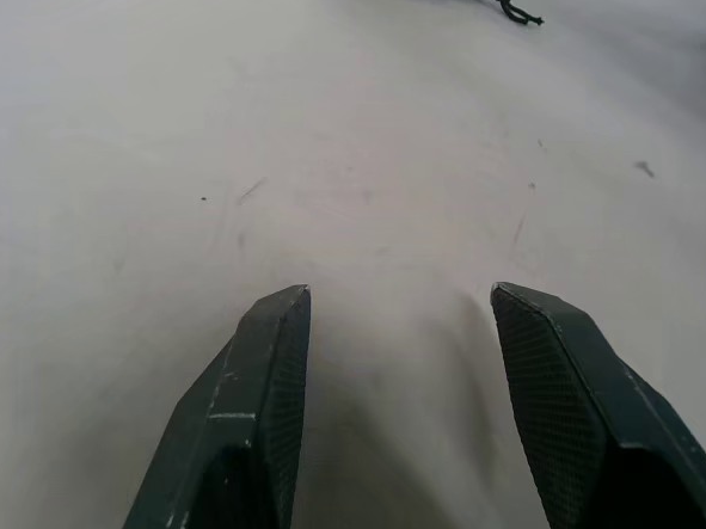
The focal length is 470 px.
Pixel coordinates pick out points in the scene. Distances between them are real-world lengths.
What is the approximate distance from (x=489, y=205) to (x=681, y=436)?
0.313 feet

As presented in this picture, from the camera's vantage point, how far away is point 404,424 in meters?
0.10

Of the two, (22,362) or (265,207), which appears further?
(265,207)

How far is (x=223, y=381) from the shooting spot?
6.7 centimetres

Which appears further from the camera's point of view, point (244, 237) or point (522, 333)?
point (244, 237)

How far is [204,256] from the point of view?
0.12 metres

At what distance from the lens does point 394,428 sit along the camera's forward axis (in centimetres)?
9.7

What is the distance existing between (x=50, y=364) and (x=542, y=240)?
13.0 cm

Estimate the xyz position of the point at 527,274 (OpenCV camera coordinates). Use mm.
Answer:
(49, 3, 131)

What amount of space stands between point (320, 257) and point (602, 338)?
7.0cm

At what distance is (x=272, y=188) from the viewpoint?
0.432 feet

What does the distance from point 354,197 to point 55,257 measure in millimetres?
76

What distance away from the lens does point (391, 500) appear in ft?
0.29

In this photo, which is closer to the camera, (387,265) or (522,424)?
(522,424)

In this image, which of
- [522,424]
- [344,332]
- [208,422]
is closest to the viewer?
[208,422]

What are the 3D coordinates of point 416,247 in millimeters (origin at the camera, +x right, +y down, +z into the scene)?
(17, -5, 128)

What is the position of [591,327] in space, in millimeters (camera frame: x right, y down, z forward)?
(37, 10, 73)

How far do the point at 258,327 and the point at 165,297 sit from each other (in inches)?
1.65

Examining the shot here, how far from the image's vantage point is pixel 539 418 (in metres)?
0.08

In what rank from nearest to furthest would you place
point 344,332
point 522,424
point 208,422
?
point 208,422 → point 522,424 → point 344,332

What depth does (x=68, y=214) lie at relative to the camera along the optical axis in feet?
0.38

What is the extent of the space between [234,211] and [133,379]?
0.05m

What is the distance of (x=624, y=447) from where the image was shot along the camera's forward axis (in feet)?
0.19
